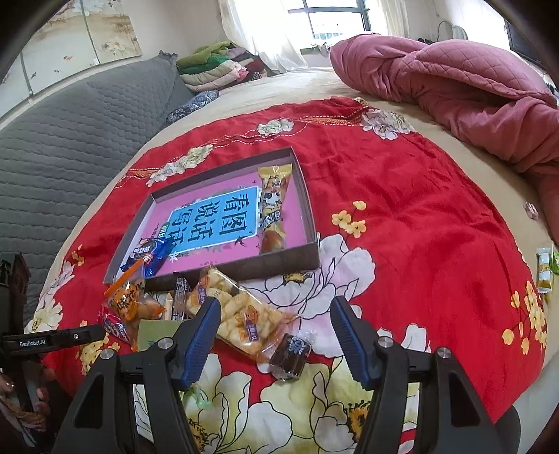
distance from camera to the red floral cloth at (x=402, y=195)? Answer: about 254 millimetres
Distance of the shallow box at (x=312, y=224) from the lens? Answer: about 211 millimetres
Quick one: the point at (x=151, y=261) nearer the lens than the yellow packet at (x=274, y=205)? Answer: no
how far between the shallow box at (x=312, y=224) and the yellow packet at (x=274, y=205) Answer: about 43 millimetres
